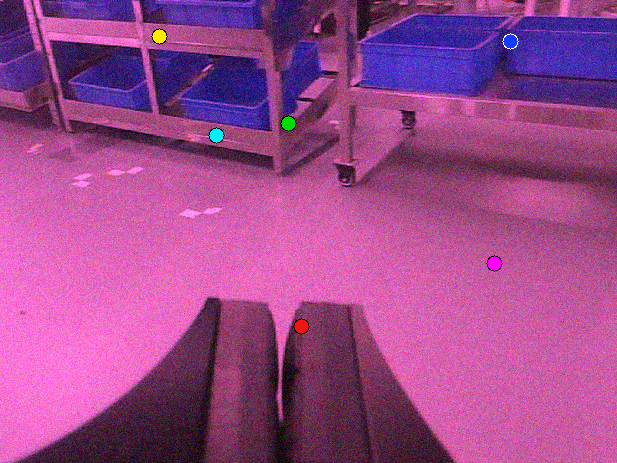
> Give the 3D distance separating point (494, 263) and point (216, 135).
1.22 m
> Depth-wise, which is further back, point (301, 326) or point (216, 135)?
point (216, 135)
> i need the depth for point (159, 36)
2.31 m
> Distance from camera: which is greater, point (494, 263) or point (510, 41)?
point (510, 41)
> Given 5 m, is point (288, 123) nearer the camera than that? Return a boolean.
true
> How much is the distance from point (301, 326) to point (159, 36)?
2.41 m
